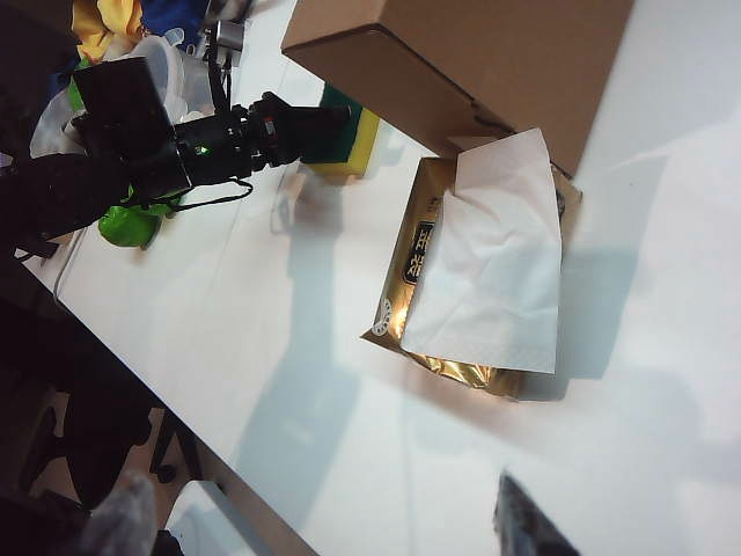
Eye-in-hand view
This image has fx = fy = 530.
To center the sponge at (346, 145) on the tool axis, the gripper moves 1.1 inches left and 2.7 inches down.
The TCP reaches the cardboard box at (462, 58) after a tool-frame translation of 1.8 inches right, 1.5 inches up and 8.2 inches forward.
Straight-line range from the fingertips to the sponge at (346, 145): 16.4 inches.
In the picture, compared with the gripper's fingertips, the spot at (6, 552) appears lower.
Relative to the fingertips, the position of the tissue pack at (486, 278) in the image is higher.
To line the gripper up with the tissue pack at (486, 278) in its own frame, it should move 2.6 inches right and 2.8 inches down.
